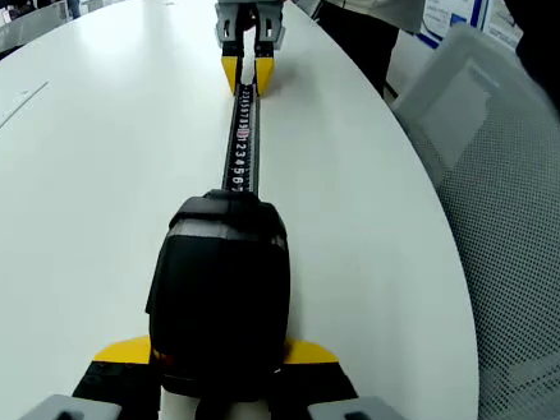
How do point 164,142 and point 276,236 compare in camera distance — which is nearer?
point 276,236

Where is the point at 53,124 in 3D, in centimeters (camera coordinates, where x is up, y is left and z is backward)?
(11.0, 26.9, -23.1)

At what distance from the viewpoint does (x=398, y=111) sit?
0.356m

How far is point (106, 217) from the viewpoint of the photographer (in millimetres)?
168

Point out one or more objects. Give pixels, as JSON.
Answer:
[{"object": "grey mesh chair", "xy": [545, 226]}]

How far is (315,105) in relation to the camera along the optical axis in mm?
316

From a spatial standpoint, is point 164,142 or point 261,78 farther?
point 261,78

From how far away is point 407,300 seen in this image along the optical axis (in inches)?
6.76

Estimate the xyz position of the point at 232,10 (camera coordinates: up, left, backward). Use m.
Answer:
(0.249, 0.046, -0.267)

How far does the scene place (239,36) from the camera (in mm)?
283

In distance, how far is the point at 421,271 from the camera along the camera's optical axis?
0.621 ft

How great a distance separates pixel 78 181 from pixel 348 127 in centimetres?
28.4

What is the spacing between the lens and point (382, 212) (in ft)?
0.720

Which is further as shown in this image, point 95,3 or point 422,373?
point 95,3

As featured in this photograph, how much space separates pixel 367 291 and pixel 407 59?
8.315 ft

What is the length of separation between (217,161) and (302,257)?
0.109 m

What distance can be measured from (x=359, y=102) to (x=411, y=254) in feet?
0.778

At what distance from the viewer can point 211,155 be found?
8.96 inches
